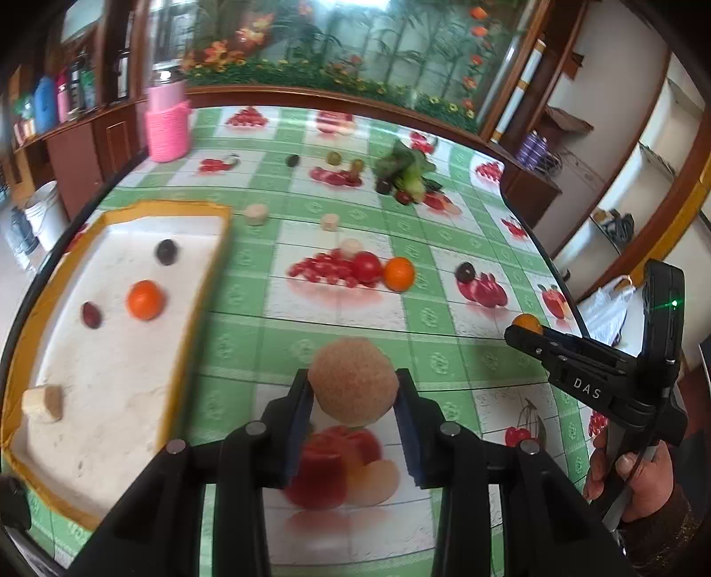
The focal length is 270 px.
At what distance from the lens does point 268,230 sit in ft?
0.960

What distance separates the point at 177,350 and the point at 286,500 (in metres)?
0.141

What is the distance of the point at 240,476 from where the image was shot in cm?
5.4

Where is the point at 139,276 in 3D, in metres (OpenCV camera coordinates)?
(-0.212, -0.030, 0.212)

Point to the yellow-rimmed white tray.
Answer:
[111,382]

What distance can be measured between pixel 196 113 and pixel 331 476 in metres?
0.679

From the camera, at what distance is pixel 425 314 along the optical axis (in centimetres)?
27.6

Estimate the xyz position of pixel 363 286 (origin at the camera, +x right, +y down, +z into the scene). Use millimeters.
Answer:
(13, -19, 276)

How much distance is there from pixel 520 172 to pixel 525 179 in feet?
0.199

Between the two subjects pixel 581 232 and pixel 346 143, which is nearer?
pixel 346 143

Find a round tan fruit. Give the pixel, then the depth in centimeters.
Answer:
[352, 381], 10.0 centimeters

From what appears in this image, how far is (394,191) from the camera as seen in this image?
16.39 inches

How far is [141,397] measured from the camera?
0.505ft

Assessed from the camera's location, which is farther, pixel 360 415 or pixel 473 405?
pixel 473 405

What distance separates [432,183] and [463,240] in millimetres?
125

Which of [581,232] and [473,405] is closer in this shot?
[473,405]

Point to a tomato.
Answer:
(367,266)

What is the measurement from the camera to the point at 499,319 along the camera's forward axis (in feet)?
1.000

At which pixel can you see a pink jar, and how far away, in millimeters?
[167,120], 281 millimeters

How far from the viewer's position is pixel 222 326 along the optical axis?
212 millimetres

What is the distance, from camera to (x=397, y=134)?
0.497 meters
